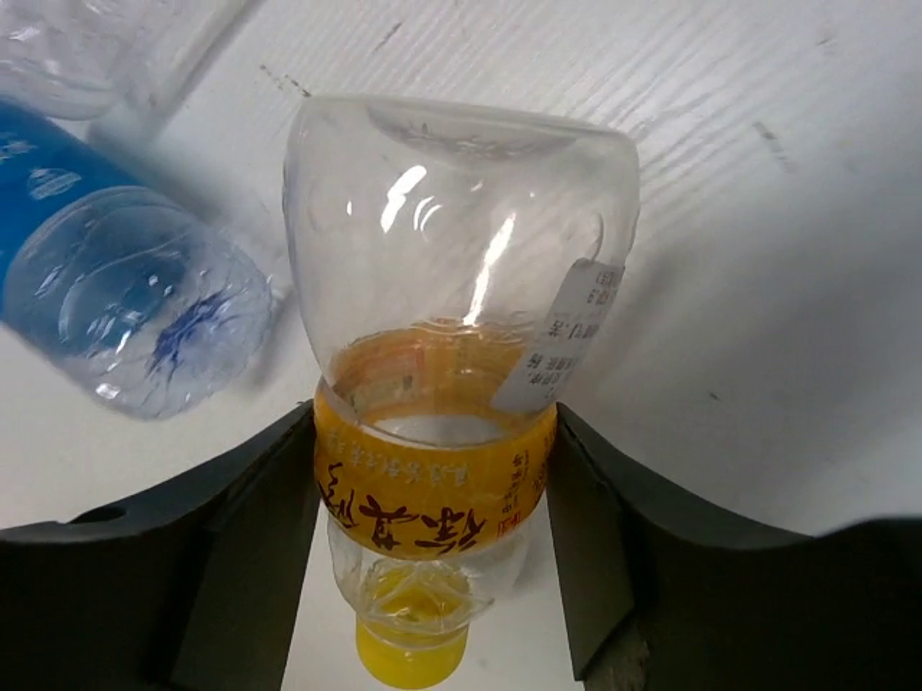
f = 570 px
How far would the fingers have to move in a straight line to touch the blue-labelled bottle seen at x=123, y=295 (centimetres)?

9.5 cm

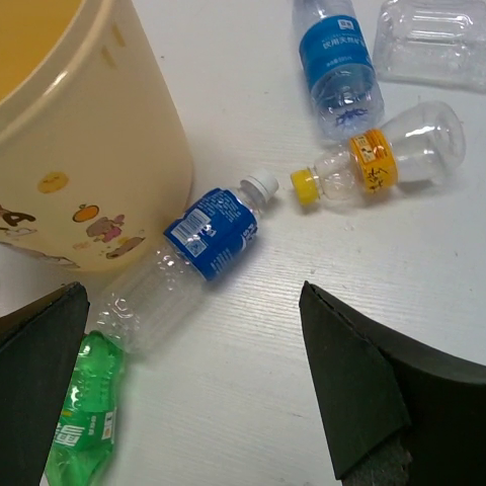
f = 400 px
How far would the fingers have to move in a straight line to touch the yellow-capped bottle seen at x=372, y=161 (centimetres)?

25.7 cm

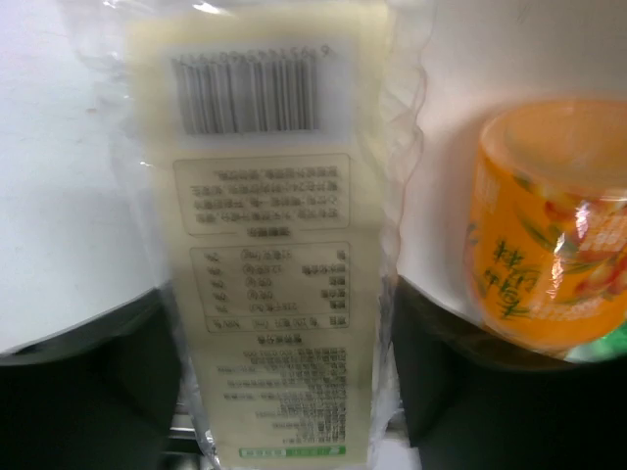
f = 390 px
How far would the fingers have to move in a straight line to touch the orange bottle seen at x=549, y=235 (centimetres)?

8.9 cm

